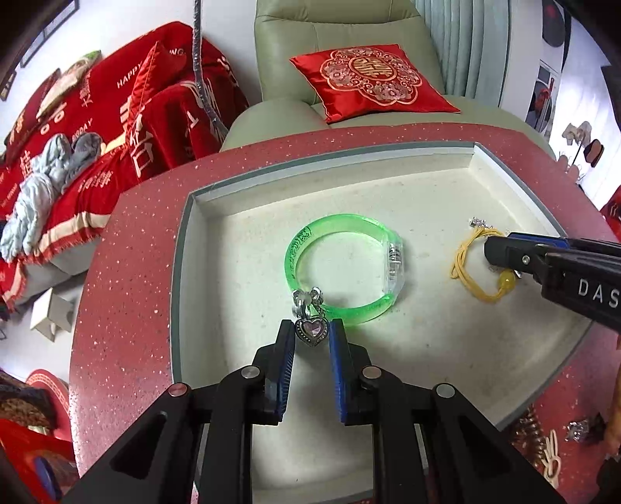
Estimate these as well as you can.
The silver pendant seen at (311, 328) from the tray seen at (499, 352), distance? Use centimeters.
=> 12.0
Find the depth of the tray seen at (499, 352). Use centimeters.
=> 10.9
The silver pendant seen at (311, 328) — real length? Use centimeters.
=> 3.0
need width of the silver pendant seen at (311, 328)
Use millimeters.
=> 14
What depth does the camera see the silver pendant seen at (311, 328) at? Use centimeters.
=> 12.5
